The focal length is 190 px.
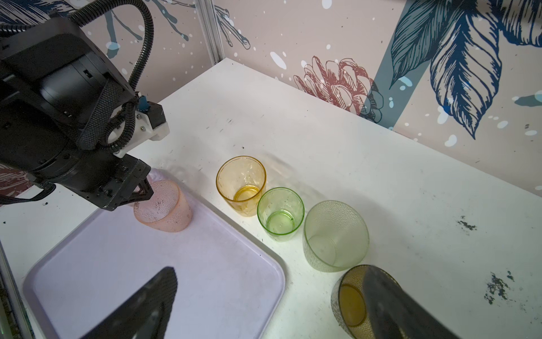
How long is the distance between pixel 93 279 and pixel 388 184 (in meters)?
0.57

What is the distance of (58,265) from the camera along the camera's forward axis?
0.34 metres

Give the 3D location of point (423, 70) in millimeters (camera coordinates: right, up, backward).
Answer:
(306, 180, -380)

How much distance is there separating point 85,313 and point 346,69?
674 mm

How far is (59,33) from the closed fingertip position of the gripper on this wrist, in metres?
0.22

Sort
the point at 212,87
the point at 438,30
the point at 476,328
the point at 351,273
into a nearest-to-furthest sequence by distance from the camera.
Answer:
the point at 351,273
the point at 476,328
the point at 438,30
the point at 212,87

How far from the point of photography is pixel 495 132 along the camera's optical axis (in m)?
0.37

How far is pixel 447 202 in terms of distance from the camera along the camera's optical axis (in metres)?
0.37

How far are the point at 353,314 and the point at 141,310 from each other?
1.025ft

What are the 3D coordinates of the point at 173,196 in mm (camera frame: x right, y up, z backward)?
(-172, -50, -336)

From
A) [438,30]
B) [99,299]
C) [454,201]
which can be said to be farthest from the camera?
[454,201]

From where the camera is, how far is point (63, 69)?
0.507ft

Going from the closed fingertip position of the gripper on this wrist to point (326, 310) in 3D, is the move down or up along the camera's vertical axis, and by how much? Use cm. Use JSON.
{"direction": "down", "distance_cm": 15.4}

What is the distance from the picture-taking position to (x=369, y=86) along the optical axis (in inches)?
18.19

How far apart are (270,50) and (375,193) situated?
47.5 centimetres

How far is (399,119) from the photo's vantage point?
46.2 cm

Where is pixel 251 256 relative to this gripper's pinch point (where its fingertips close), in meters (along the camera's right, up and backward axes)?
(-0.033, -0.097, -0.237)

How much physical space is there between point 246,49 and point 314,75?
0.26 m

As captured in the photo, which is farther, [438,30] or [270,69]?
[270,69]

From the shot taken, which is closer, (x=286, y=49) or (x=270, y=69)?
(x=286, y=49)

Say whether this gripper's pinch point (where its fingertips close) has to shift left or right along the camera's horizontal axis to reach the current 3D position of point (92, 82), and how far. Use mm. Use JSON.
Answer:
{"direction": "left", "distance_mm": 154}

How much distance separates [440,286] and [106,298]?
53.2 cm

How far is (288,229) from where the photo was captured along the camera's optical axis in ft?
1.16

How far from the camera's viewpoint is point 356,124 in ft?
1.60

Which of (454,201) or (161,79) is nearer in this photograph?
(454,201)

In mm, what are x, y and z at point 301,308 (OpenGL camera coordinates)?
(48, -203, -291)

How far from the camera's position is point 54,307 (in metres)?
0.30
